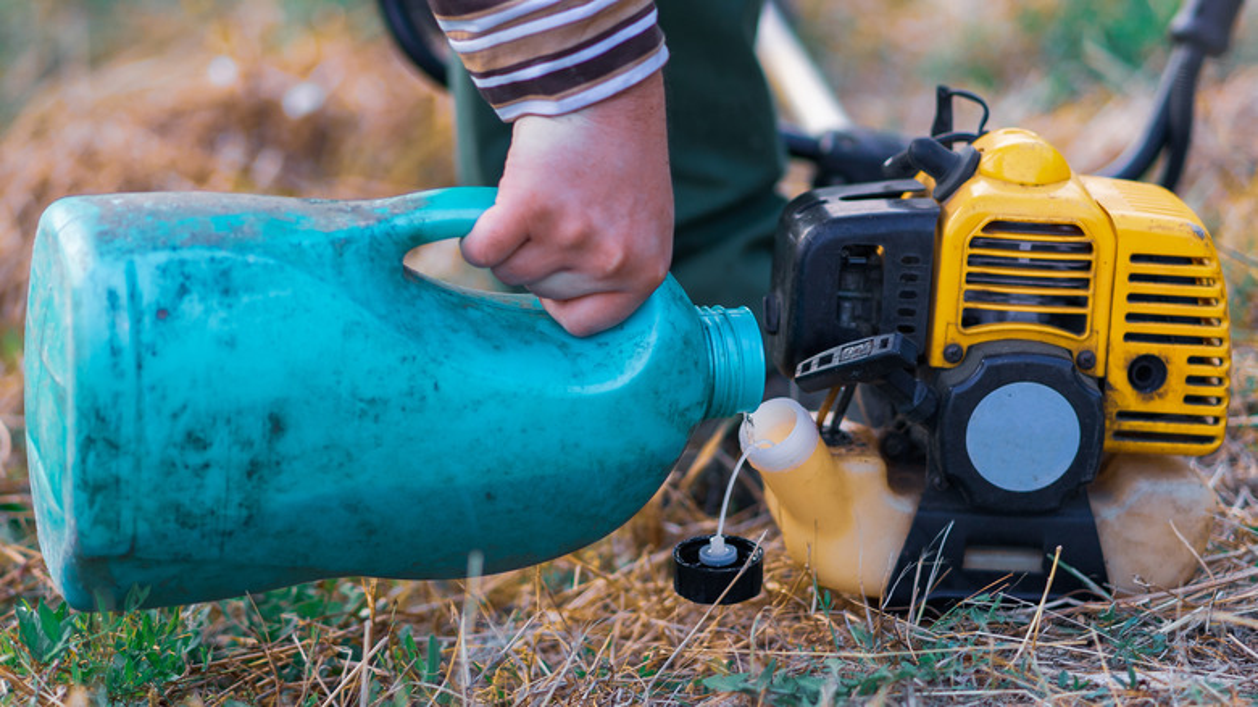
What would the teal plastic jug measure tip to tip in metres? 0.290 m.
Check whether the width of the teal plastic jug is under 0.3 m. Yes.
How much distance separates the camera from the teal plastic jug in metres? 0.703 m.
